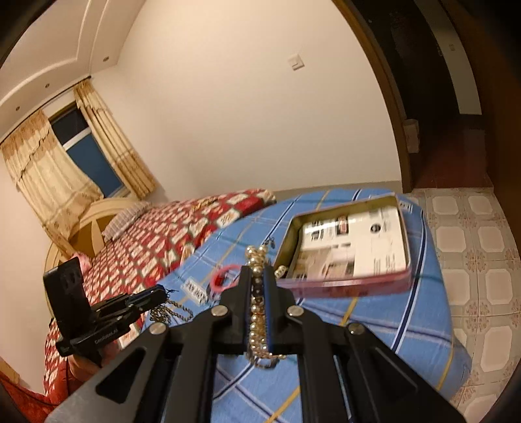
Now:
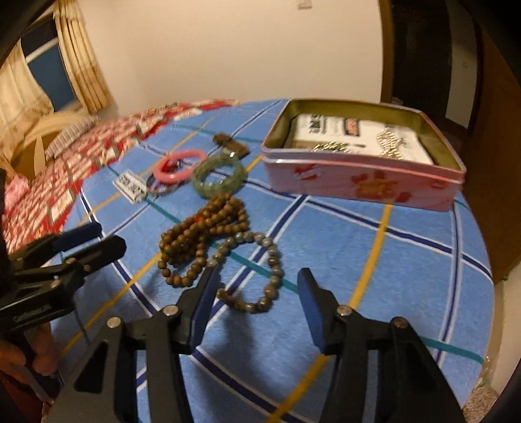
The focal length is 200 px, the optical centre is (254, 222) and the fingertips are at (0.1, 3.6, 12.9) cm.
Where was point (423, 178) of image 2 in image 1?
[371, 284]
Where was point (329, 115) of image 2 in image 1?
[324, 219]
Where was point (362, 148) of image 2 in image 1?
[348, 247]
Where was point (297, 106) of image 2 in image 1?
[300, 219]
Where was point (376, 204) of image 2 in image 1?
[346, 299]
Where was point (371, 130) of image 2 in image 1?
[357, 224]
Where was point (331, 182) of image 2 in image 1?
[313, 293]
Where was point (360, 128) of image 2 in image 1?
[348, 223]
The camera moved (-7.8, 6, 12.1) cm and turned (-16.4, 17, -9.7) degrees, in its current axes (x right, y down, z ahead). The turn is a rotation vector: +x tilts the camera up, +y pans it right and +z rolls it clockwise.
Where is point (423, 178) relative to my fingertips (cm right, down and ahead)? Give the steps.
In image 1: (371, 284)
Lens distortion: too large to triangulate
Estimated depth ≈ 12.0 cm
Right of the camera ≈ 14.2 cm
Down from the camera ≈ -3.6 cm
Offset = (right, down, depth) - fingertips = (14.2, -3.6, 12.0) - (0.1, 3.6, 12.9) = (14.1, -7.2, -0.9) cm
If I closed now, would that point be between the fingertips? no
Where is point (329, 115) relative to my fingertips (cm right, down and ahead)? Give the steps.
In image 1: (324, 219)
Lens distortion: too large to triangulate
Estimated depth ≈ 24.6 cm
Right of the camera ≈ 10.9 cm
Down from the camera ≈ -15.5 cm
Offset = (right, down, depth) - fingertips = (10.9, -15.5, 24.6) - (0.1, 3.6, 12.9) = (10.8, -19.1, 11.7) cm
If I closed now, would that point be between the fingertips? no
